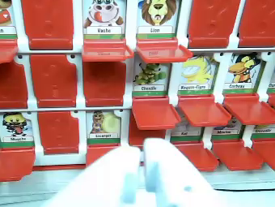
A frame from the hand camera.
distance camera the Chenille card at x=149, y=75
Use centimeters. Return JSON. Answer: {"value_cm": 19.3}
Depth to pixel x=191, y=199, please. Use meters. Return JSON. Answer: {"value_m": 0.072}
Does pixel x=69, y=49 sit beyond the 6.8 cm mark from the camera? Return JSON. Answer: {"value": true}
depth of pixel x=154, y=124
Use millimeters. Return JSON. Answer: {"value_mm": 170}
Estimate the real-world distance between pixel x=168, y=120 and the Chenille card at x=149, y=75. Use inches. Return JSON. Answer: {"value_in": 1.4}
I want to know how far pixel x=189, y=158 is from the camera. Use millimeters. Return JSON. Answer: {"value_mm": 206}
